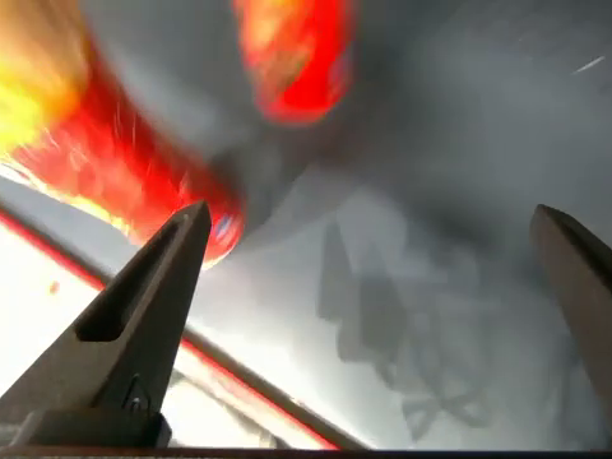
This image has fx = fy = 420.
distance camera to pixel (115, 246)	29.4 cm
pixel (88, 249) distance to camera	29.5 cm
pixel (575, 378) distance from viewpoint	23.4 cm
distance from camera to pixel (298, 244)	27.8 cm
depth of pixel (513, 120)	29.1 cm
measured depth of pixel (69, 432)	6.3 cm
